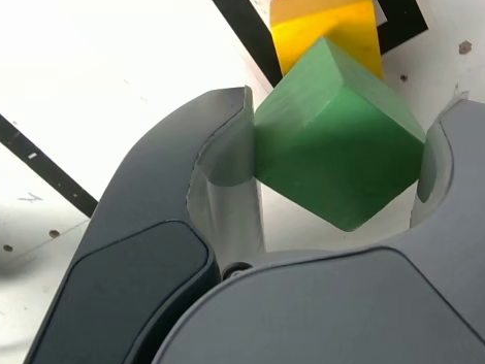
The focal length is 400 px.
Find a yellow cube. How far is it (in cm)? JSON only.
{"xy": [336, 10], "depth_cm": 15.5}
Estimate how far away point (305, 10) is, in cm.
16.2
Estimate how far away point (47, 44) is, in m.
0.250
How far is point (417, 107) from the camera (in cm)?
26.3
